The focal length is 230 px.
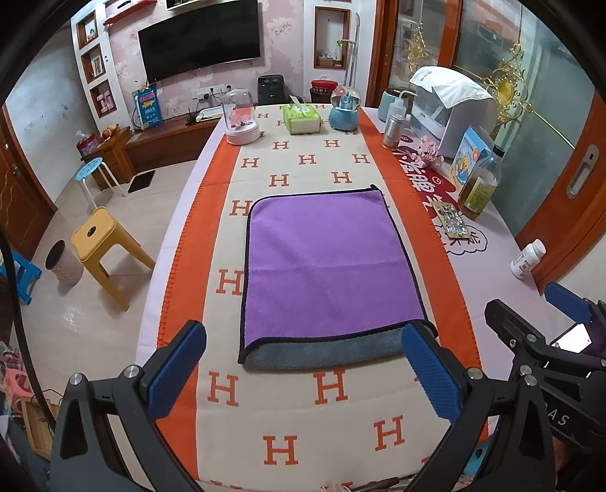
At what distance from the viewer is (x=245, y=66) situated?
1.516m

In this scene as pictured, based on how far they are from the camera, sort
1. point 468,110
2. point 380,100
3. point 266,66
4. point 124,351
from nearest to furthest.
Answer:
1. point 468,110
2. point 124,351
3. point 380,100
4. point 266,66

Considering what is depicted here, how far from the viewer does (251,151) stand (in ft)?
1.995

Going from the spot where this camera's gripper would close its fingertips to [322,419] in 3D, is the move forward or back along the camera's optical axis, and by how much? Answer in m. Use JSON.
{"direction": "forward", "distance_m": 0.127}

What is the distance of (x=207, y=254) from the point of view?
0.407m

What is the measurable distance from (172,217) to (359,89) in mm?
1945

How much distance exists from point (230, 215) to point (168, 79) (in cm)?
216.8

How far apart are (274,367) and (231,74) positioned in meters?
2.282

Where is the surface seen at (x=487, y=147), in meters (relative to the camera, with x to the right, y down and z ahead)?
(0.443, -0.260, 0.377)

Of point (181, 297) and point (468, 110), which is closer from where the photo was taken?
point (181, 297)

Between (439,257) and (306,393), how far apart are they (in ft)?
1.141

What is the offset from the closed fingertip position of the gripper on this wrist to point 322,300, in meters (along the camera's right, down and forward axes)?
(0.031, 0.033, 0.224)

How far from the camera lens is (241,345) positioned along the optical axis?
31.3 cm

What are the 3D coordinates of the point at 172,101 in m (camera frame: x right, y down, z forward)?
(-1.268, -1.520, 1.643)

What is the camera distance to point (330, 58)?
4.837 ft

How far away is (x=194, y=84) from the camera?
1565mm

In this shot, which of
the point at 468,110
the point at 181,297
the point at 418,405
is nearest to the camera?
the point at 418,405

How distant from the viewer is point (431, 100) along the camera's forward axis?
552mm

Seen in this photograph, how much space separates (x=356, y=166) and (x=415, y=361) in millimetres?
559

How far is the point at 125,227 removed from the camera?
57.28 inches

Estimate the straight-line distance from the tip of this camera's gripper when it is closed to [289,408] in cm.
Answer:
21.8

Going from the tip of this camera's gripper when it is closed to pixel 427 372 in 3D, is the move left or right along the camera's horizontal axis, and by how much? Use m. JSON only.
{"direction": "right", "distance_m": 0.053}

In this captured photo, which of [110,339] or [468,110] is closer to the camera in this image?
[468,110]

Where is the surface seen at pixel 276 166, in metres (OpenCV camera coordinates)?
(-0.065, -0.227, 0.559)

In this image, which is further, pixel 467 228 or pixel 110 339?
pixel 110 339

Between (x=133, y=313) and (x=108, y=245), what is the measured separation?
0.448m

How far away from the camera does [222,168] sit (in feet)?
1.840
